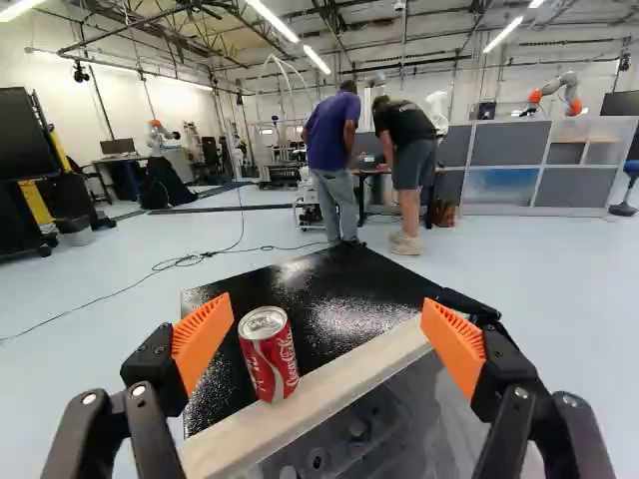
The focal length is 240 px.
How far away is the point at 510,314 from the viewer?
1.574 meters

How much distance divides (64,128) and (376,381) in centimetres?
764.2

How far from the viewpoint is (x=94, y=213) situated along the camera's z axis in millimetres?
3479

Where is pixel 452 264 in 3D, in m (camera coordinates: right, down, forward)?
(1.138, 0.144, 2.206)

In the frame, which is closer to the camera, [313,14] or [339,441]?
[339,441]

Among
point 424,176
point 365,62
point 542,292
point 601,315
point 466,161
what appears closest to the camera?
point 601,315

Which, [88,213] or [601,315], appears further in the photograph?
[88,213]

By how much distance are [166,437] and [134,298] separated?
95.60 inches

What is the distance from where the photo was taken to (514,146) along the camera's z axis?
9.794ft

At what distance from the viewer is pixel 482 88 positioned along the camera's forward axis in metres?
6.585

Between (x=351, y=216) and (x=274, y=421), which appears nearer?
(x=274, y=421)

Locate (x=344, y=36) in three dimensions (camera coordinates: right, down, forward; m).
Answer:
(0.440, -6.102, 6.754)

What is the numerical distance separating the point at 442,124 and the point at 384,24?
6.297 metres

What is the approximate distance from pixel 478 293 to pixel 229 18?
7.835m

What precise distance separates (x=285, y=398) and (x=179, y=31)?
8768 mm

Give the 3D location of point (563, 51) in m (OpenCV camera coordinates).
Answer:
(5.971, -5.059, 5.780)

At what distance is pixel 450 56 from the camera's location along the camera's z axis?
6.550m

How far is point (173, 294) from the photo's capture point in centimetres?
195.8

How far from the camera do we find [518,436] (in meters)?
0.085

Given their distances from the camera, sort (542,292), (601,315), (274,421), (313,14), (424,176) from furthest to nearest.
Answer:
(313,14), (424,176), (542,292), (601,315), (274,421)

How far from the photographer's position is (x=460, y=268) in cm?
213.3

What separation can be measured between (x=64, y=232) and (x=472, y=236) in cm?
516.1

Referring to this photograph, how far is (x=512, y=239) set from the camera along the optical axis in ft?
8.740
